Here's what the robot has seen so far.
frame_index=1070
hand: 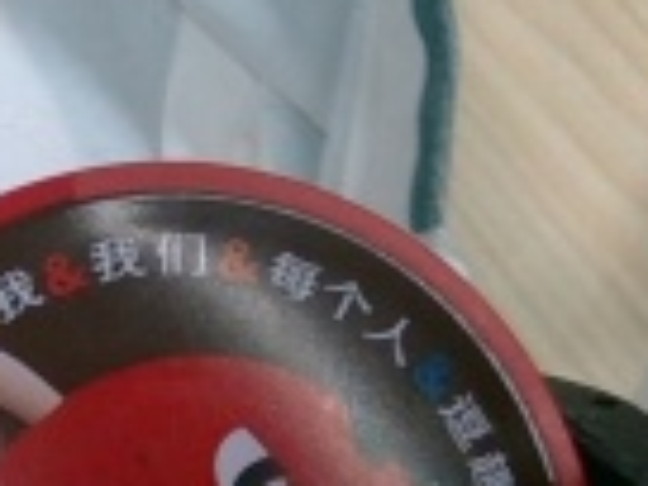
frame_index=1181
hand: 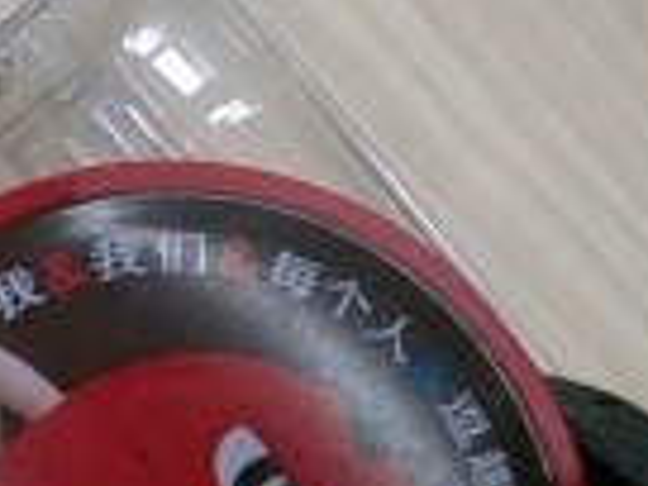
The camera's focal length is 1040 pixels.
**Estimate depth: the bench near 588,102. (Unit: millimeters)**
302 millimeters

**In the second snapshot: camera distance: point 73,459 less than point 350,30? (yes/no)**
yes

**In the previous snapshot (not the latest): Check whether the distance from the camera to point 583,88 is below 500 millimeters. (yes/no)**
yes

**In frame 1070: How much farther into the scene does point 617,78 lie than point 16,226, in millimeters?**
232 millimeters

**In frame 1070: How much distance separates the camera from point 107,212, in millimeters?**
75 millimeters

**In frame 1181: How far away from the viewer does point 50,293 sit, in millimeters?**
73 millimeters

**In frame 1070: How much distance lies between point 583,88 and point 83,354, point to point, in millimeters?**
248 millimeters

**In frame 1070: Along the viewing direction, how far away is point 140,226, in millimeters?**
75 millimeters

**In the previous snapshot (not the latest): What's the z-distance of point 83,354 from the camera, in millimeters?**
72 millimeters

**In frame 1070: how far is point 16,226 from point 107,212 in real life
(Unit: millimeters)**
7 millimeters

